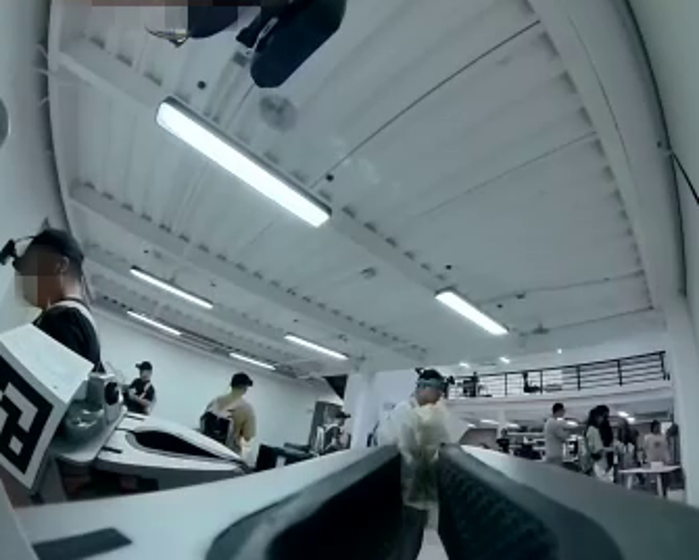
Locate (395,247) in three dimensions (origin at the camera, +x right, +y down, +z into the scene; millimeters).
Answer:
(411, -297, 2847)

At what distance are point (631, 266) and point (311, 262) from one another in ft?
10.529

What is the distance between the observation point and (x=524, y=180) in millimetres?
1818

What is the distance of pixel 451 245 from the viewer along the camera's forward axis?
2627 mm

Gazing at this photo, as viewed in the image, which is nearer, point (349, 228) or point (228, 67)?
point (228, 67)

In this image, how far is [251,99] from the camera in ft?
6.010

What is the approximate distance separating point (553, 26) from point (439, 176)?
114.9 cm

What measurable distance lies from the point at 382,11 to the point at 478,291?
274.6 centimetres

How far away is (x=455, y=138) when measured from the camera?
1.717 metres

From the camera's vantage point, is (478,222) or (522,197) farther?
(478,222)

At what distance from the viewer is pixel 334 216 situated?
8.240ft

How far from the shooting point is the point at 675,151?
0.905 metres

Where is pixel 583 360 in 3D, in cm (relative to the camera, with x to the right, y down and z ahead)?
(395.2, 139.5, 435.2)

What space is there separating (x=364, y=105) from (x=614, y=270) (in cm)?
261.0

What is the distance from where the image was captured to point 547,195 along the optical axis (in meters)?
1.854

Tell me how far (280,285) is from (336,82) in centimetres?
287.8

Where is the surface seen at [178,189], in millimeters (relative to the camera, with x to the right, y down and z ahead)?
(-1603, -831, 2831)

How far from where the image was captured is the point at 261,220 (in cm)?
297.0

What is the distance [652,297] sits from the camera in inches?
92.57

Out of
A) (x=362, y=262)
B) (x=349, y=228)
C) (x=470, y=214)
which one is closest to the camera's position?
(x=470, y=214)

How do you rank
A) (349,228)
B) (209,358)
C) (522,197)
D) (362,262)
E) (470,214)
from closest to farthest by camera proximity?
(522,197) → (470,214) → (349,228) → (362,262) → (209,358)

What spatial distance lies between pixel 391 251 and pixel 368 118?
1.268 metres

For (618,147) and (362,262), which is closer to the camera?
(618,147)
